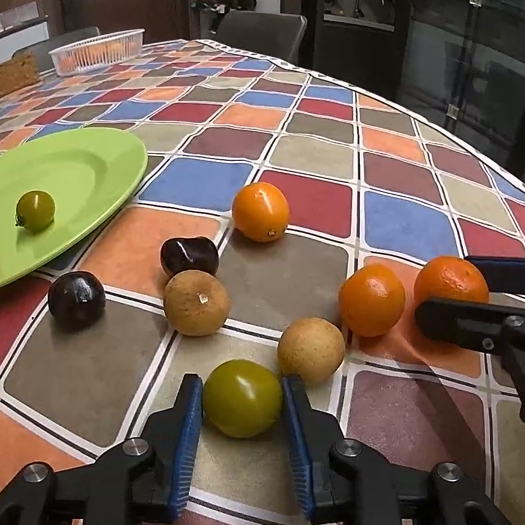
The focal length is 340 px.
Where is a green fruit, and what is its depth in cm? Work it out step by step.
Location: (240, 395)
Endpoints: (240, 437), (244, 359)
Span in pixels = sqrt((244 - 240)^2 + (437 - 359)^2) = 78 px
True span: about 2.7 cm
Depth = focal length * true span / span in pixels = 340 * 2.7 / 78 = 11.8 cm
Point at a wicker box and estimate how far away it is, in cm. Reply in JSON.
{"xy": [14, 74], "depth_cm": 59.6}
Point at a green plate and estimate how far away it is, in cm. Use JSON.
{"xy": [90, 171], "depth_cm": 24.0}
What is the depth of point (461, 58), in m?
0.81
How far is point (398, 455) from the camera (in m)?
0.11
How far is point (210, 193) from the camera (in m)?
0.22
